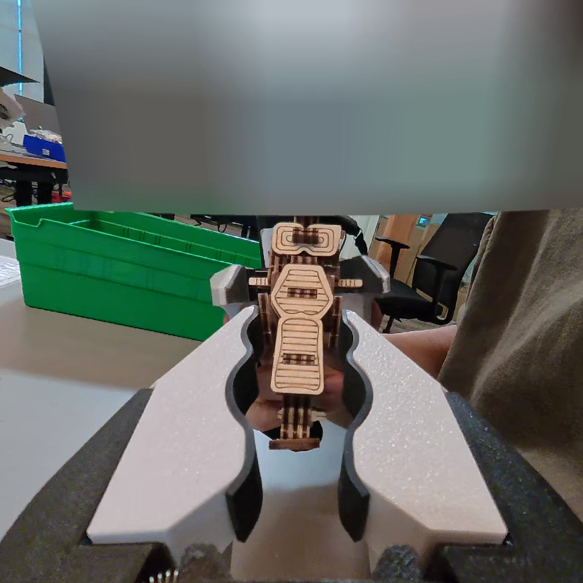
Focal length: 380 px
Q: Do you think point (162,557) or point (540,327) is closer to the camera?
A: Point (162,557) is in front.
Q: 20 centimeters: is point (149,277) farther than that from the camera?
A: yes
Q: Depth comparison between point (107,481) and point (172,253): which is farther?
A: Point (172,253) is deeper.
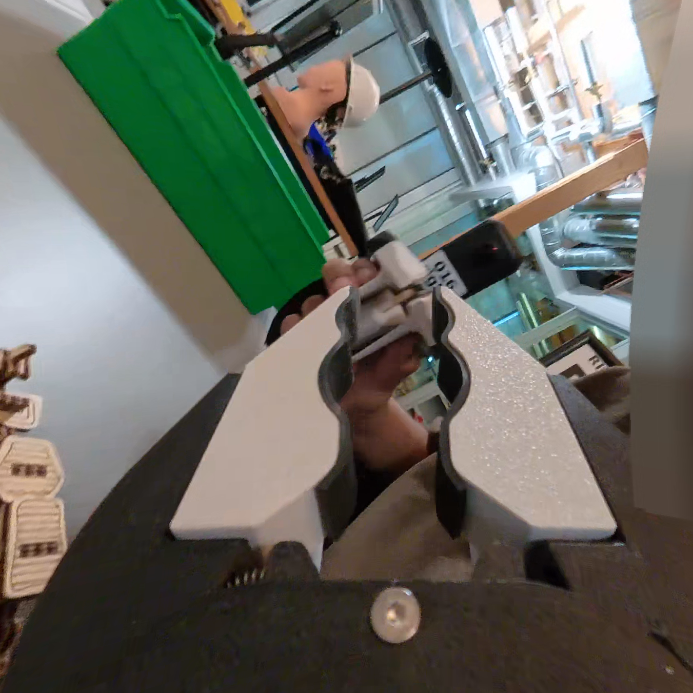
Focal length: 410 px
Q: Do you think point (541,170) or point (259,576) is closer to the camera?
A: Point (259,576) is in front.
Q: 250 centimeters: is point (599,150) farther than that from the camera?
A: yes
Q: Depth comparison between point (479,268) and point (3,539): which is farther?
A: Point (479,268) is deeper.
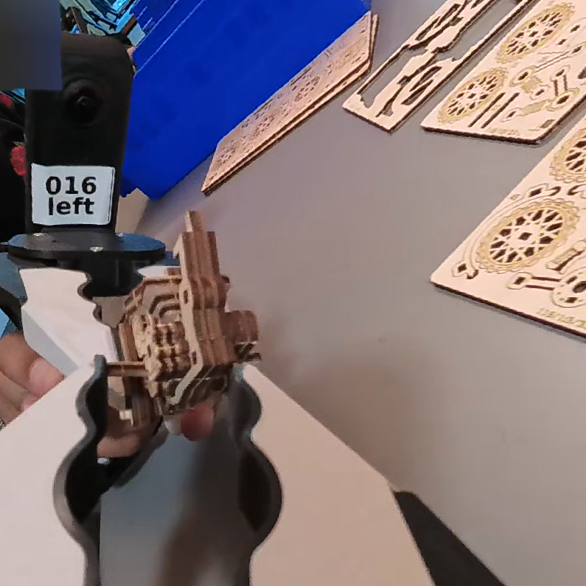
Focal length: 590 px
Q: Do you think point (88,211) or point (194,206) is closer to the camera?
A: Point (88,211) is in front.
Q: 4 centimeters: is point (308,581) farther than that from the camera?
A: yes
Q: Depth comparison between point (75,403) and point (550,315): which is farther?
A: Point (550,315) is deeper.
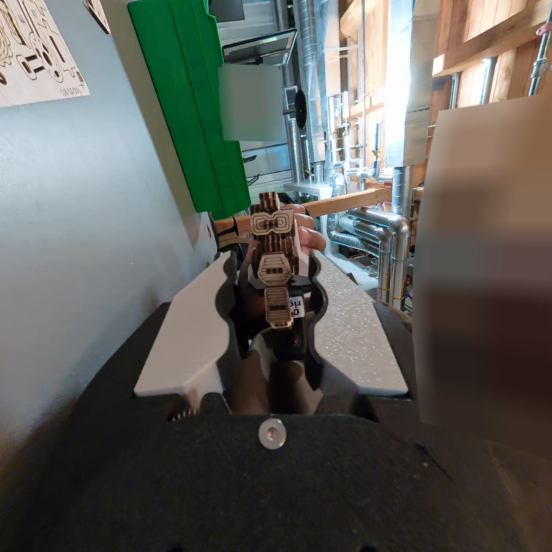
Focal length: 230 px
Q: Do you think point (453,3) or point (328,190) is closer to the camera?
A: Point (453,3) is in front.
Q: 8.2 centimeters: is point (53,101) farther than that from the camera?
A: yes
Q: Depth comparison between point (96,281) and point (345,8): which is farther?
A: Point (345,8) is deeper.
